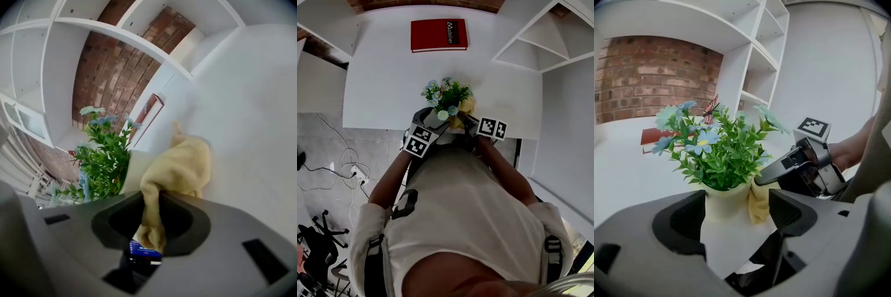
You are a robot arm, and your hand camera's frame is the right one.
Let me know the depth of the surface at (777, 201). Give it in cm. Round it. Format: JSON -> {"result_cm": 7}
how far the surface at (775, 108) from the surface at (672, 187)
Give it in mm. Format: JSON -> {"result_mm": 967}
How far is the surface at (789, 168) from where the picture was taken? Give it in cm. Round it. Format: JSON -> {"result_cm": 14}
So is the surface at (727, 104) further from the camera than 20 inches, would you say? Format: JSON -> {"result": false}
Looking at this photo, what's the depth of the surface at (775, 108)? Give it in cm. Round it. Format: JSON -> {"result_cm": 82}
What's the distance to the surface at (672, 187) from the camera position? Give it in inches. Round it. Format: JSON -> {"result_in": 6}
